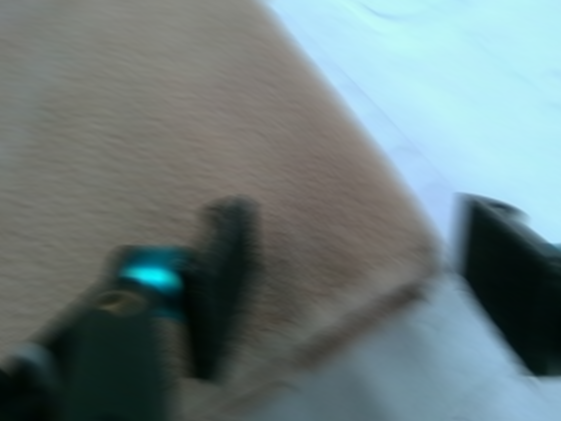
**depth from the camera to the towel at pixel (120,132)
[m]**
About 0.157 metres

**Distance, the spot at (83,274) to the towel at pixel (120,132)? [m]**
About 0.061 metres

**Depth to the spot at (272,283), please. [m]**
About 0.097 metres

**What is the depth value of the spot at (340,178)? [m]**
About 0.112 metres

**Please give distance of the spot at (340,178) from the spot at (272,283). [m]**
About 0.038 metres

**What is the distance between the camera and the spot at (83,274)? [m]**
About 0.124 metres

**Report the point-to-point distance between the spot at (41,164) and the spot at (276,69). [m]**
About 0.101 metres

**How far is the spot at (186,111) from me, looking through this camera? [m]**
About 0.155 metres

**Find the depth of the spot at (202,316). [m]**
About 0.069 metres

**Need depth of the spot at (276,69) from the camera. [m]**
About 0.156 metres

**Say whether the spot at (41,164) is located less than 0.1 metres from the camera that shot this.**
Nope

